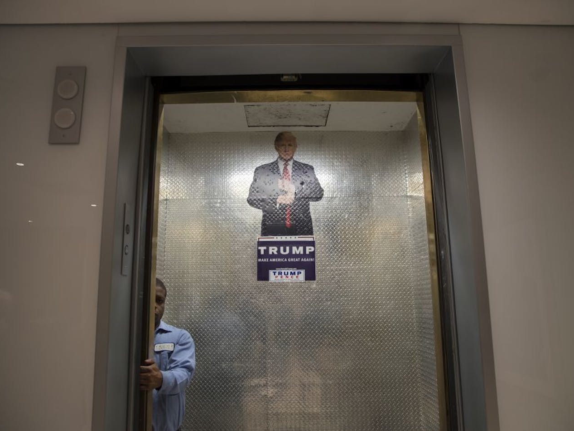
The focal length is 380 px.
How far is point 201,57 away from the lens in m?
1.70

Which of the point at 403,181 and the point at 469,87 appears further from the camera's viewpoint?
the point at 403,181

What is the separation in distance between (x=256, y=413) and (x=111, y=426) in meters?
0.71

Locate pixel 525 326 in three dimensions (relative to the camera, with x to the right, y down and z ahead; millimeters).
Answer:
(909, 423, 1439)

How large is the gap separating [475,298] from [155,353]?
1479 millimetres

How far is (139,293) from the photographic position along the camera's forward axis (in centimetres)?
171

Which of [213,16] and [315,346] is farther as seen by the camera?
[315,346]

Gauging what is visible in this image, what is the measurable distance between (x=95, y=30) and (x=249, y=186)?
0.97 meters

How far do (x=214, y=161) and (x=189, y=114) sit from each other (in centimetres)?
28

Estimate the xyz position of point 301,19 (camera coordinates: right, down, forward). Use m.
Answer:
(0.06, -0.84, 1.62)

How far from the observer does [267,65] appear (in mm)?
1761

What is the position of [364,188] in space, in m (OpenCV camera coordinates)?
(0.41, -0.14, 2.00)

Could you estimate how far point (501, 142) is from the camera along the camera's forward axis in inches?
61.9

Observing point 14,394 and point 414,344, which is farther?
point 414,344

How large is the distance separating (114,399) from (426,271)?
1464 mm

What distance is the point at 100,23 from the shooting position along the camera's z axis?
5.38 ft

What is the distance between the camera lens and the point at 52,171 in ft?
4.97

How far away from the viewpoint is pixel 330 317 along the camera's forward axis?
190 centimetres

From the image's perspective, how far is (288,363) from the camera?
74.2 inches

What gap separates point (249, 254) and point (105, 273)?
0.71 meters

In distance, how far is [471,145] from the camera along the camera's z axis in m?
1.54
